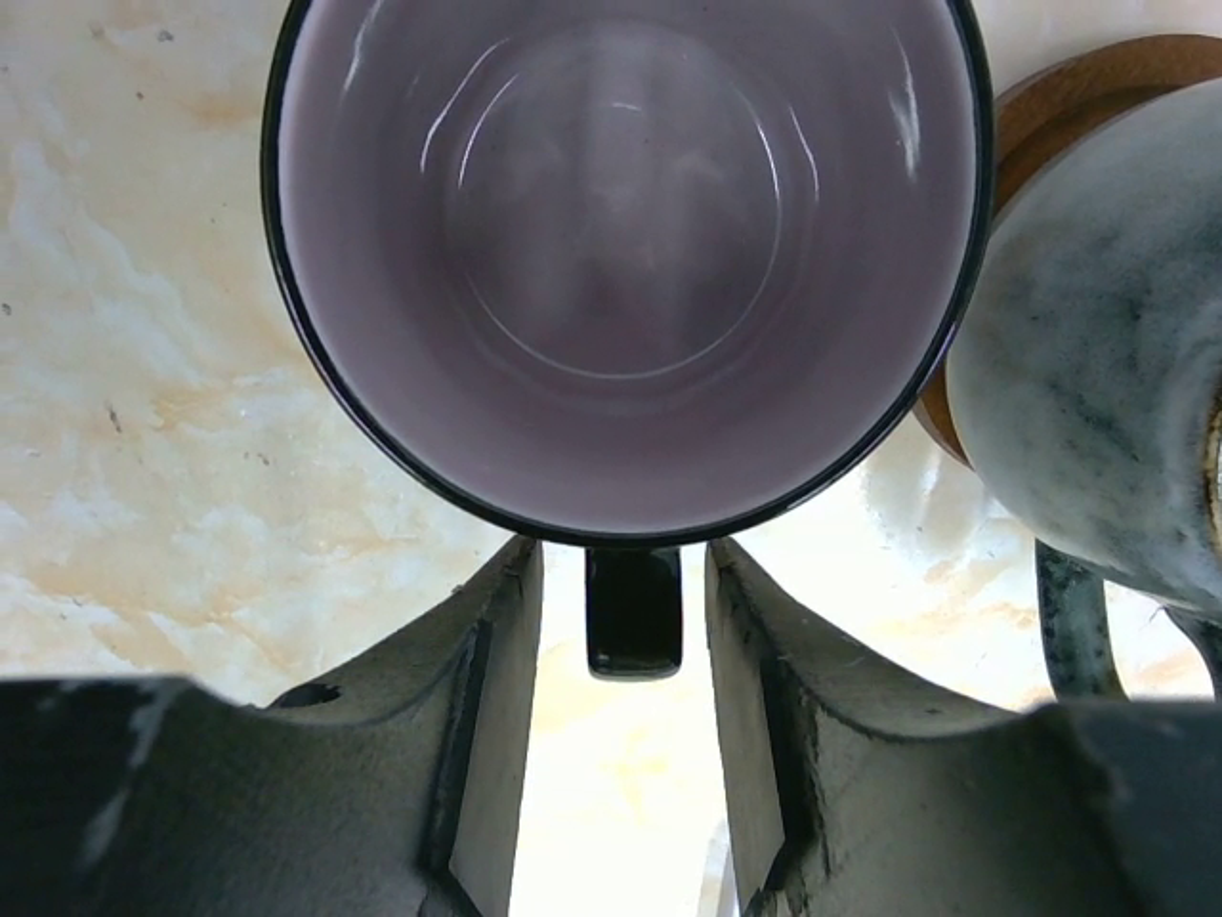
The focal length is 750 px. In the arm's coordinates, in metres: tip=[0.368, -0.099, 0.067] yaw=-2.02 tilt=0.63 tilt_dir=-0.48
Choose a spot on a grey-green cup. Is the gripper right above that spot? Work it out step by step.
Grey-green cup: pixel (1089, 381)
Going straight down, the gripper lands at: (625, 555)
Gap right in the picture ≈ 0.070 m
Gap up in the picture ≈ 0.038 m
Picture right, in the arm's axes = (cos(yaw), sin(yaw)) = (cos(-2.02), sin(-2.02)) = (-0.434, -0.901)
Picture up, in the arm's axes = (-sin(yaw), cos(yaw)) = (0.901, -0.434)
Move = gap right · picture right + gap up · picture up = 0.070 · (-0.434, -0.901) + 0.038 · (0.901, -0.434) = (0.004, -0.080) m
Goal = tip + move = (0.368, -0.099) + (0.004, -0.080) = (0.372, -0.179) m
Distance to move = √(0.004² + (-0.080)²) = 0.080 m
Lined up (within 0.02 m)? 0.080 ≥ 0.02, so no
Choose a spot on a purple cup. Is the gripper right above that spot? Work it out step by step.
Purple cup: pixel (621, 249)
Going straight down, the gripper lands at: (625, 555)
Gap right in the picture ≈ 0.000 m
Gap up in the picture ≈ 0.060 m
Picture right, in the arm's axes = (cos(yaw), sin(yaw)) = (cos(-2.02), sin(-2.02)) = (-0.434, -0.901)
Picture up, in the arm's axes = (-sin(yaw), cos(yaw)) = (0.901, -0.434)
Move = gap right · picture right + gap up · picture up = 0.000 · (-0.434, -0.901) + 0.060 · (0.901, -0.434) = (0.054, -0.026) m
Goal = tip + move = (0.368, -0.099) + (0.054, -0.026) = (0.422, -0.125) m
Distance to move = √(0.054² + (-0.026)²) = 0.060 m
Lined up (within 0.02 m)? 0.060 ≥ 0.02, so no
